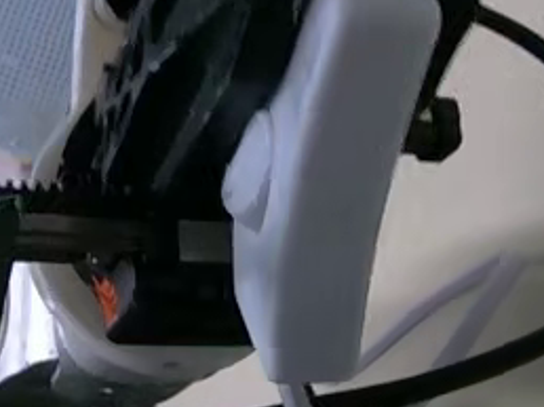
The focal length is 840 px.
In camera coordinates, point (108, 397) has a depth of 0.224 m.
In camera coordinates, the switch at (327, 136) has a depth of 0.095 m.
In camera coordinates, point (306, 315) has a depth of 0.103 m.
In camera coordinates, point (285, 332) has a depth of 0.104 m.
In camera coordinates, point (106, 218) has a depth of 0.138 m.
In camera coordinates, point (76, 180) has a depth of 0.142 m.
